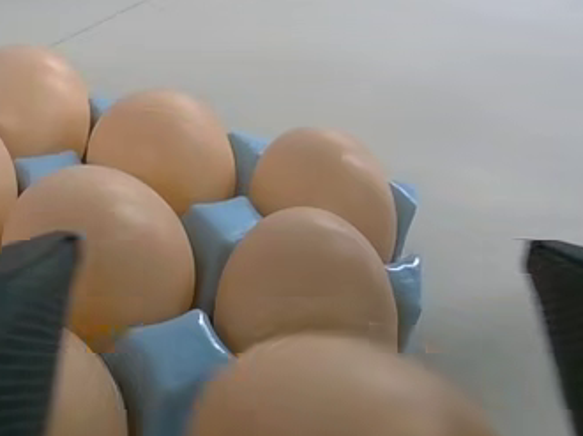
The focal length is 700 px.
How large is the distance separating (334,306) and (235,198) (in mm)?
56

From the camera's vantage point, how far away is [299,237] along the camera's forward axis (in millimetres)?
166

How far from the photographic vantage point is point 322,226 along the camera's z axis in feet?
0.553

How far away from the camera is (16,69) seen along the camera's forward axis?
0.208 meters

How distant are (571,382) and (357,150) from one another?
12.6cm

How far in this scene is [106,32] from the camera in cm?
36.7

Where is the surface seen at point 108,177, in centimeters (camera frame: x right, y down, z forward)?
(-4.4, -1.0, 16.6)

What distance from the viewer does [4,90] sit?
0.203 metres

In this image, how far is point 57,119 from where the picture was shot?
0.677 feet

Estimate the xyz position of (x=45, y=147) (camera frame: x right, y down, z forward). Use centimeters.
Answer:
(-7.3, -2.1, 20.3)

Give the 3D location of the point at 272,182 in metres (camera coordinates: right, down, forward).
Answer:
(-0.006, -0.010, 0.201)

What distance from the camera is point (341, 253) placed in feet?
0.540

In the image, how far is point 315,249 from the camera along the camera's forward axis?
0.537 feet

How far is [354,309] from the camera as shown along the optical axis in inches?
6.30

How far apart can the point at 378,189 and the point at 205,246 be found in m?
0.054

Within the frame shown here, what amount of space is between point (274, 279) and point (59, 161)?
7.9 cm

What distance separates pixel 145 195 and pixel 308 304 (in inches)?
1.88
